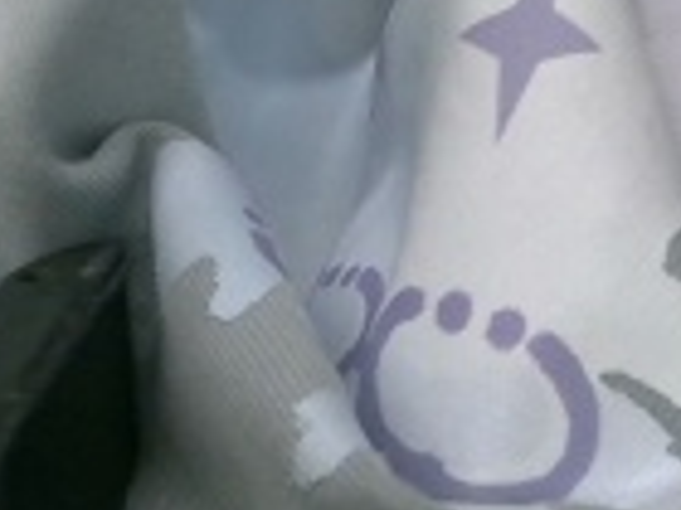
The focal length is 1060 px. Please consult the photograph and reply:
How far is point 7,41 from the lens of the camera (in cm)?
8.5

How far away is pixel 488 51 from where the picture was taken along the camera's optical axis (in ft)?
0.291

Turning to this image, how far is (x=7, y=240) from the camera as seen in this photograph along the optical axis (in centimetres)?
9.2

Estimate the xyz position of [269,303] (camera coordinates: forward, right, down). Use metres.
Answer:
(0.084, -0.006, 0.004)

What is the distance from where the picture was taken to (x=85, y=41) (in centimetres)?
8.8

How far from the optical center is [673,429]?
3.14 inches

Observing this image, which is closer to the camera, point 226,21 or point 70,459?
point 70,459

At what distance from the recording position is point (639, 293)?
0.082m

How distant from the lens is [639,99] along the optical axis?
8.6 cm

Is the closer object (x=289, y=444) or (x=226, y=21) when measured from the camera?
(x=289, y=444)

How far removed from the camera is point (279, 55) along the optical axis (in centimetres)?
11.0

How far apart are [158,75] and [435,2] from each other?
0.083ft

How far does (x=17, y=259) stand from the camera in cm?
9.2

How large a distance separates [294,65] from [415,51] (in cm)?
1.8

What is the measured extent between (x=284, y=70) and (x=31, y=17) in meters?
0.031

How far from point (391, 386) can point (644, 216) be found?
2.4 cm

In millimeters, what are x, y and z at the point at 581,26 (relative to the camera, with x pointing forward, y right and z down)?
(88, 20, -19)

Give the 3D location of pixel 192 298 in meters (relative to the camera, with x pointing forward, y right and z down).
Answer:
(0.085, -0.012, 0.004)
